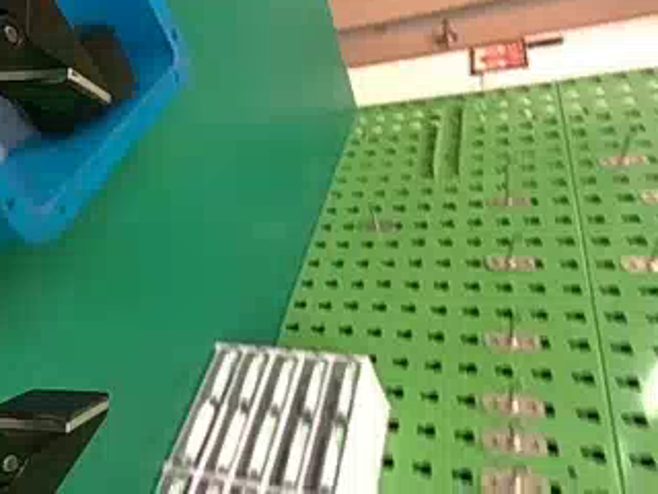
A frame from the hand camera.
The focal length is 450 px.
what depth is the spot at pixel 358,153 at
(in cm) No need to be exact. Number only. 109
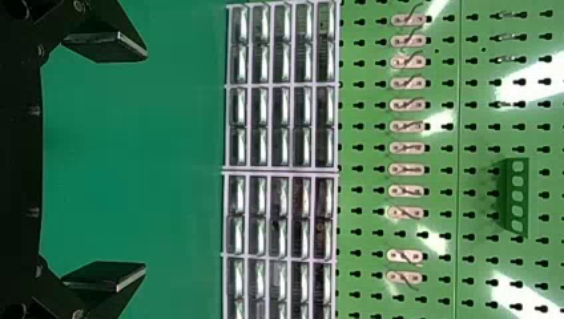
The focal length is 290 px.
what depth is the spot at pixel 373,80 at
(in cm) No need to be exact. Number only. 67
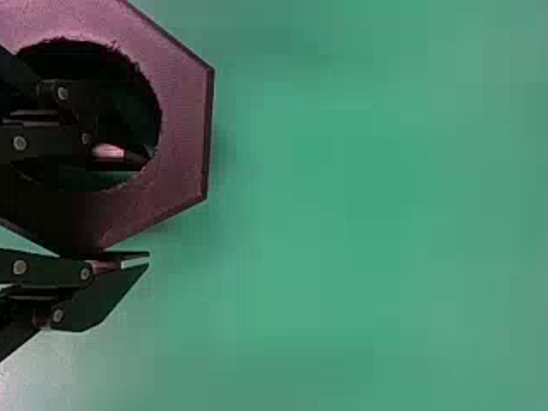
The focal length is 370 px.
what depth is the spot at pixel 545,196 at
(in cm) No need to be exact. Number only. 34
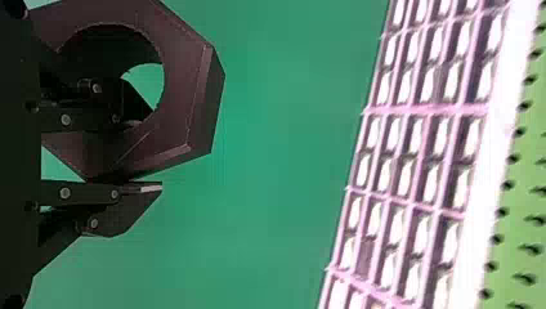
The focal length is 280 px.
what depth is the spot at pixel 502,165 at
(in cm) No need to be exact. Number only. 49
